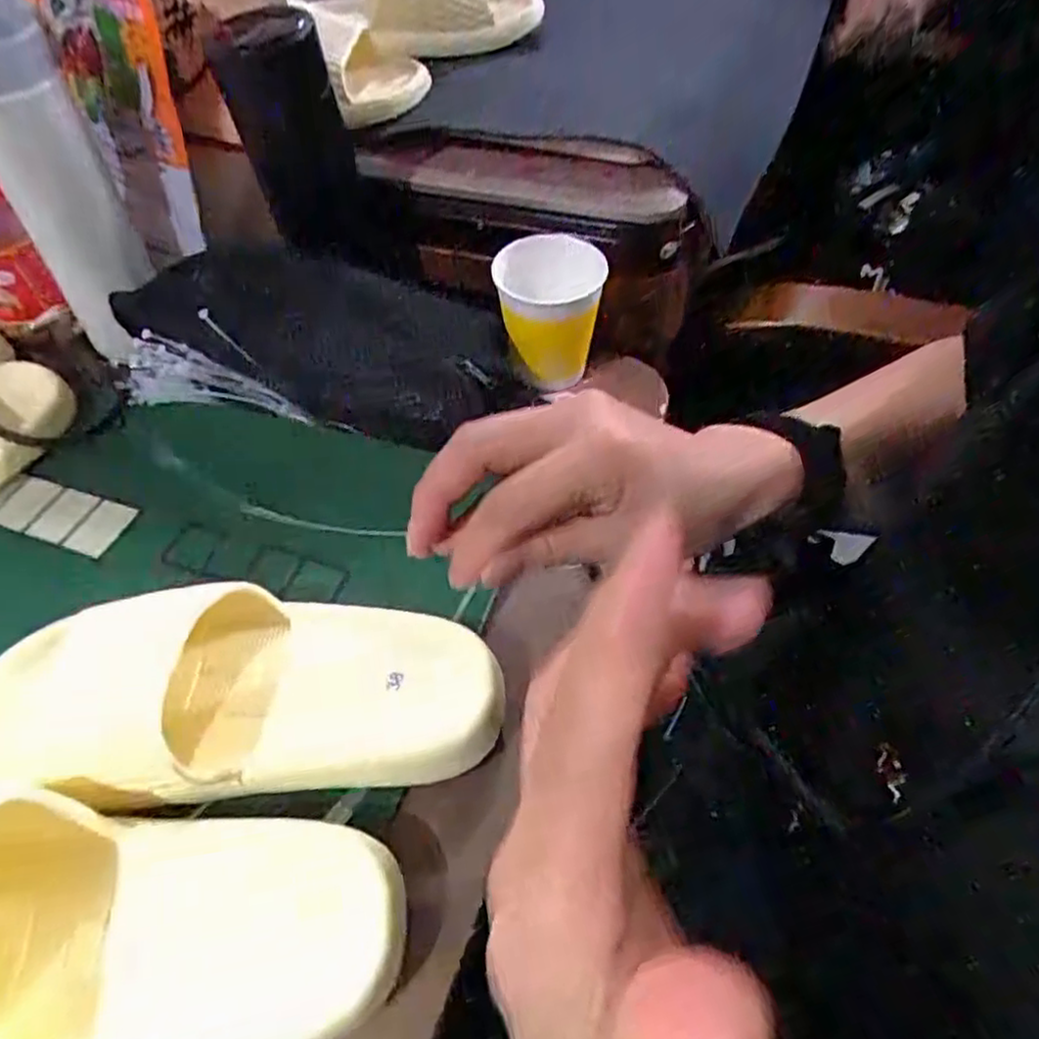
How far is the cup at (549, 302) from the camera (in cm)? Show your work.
Edges: (551, 233), (551, 392)
Physical size ≈ 10.8 cm
Apparent size = 392 - 233 = 159 px
Focal length ≈ 730 px
Depth = focal length * physical size / apparent size = 730 * 10.8 / 159 = 49.6 cm
